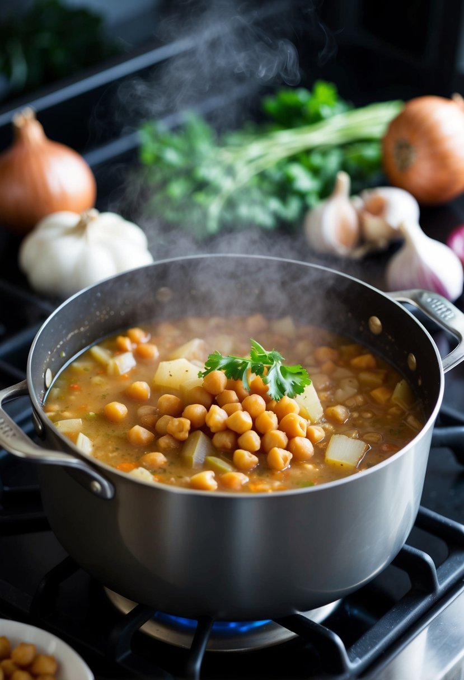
The estimated length of the potato chunk at column 175, row 372 is 28 millimetres.
The estimate for the length of the parsley sprig is 59 millimetres.
The breadth of the potato chunk at column 175, row 372 is about 18 millimetres.
The actual length of the pot rim is close to 200 millimetres.
